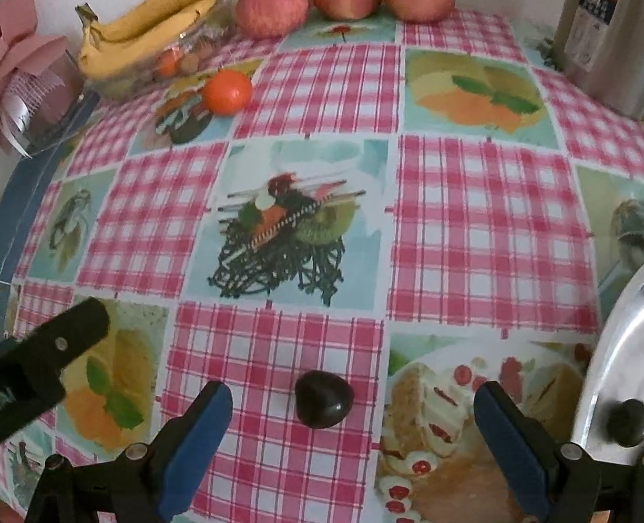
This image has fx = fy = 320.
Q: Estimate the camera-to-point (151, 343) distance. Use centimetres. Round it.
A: 18 centimetres
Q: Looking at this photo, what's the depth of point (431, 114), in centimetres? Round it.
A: 20 centimetres
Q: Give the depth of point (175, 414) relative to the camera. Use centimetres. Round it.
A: 16 centimetres
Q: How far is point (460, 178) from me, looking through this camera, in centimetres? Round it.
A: 18 centimetres
